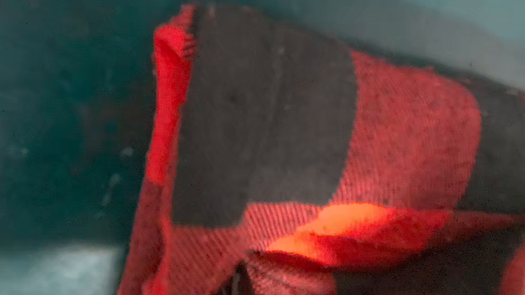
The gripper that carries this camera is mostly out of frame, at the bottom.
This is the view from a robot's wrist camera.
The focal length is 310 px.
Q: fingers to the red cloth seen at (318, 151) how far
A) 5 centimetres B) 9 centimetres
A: A
